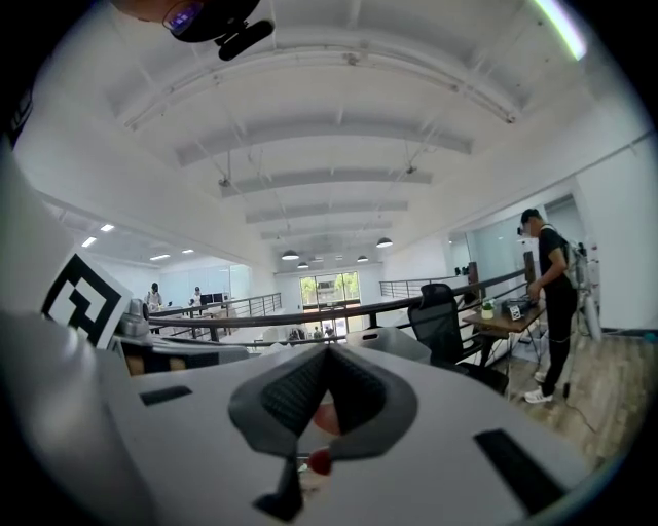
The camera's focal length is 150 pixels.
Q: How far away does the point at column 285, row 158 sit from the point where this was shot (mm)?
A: 2675
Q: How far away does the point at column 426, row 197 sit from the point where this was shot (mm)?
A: 4142
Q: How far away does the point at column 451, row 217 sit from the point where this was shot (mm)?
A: 3338
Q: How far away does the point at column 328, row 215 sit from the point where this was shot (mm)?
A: 5012
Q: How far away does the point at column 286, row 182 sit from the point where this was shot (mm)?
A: 3265
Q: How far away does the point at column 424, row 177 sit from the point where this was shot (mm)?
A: 3558
